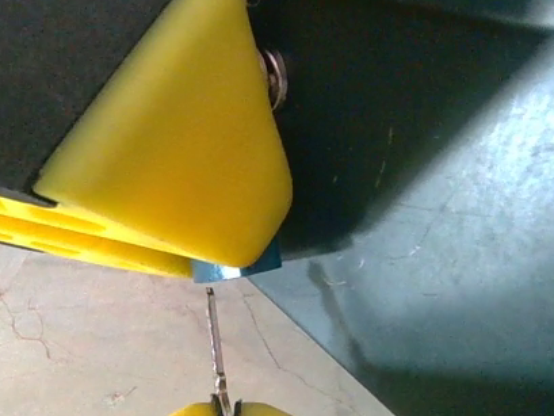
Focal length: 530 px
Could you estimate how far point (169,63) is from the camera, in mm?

About 56 millimetres.

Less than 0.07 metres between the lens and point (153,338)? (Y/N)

N

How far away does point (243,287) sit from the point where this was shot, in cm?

Looks like 18.0 centimetres.

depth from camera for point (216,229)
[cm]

The camera is 7.0 centimetres from point (216,229).

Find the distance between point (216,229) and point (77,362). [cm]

Around 13.5 centimetres, point to point.

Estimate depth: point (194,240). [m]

Estimated at 0.067 metres.

